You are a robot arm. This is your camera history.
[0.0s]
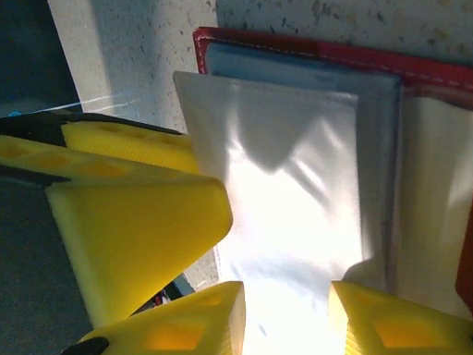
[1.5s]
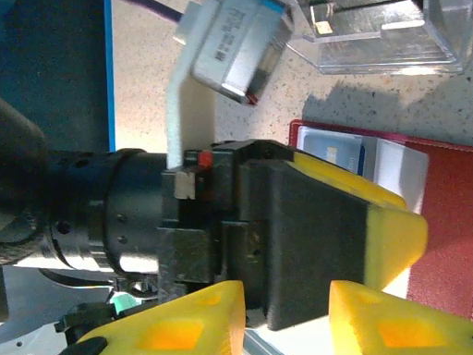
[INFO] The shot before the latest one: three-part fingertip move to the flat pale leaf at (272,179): left: 4 mm, up: 27 mm, forward: 15 mm
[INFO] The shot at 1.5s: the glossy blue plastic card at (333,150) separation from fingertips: 165 mm
